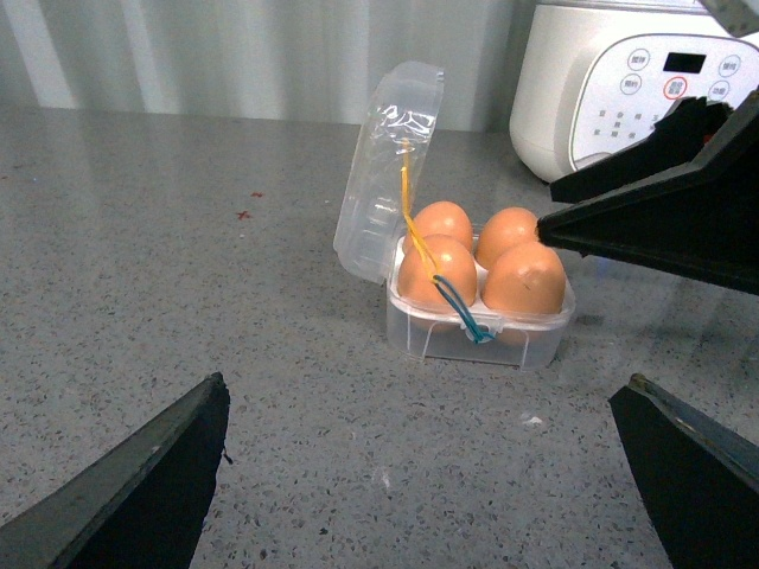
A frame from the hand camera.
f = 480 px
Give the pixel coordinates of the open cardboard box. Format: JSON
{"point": null}

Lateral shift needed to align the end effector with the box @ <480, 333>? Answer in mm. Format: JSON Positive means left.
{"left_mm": -42}

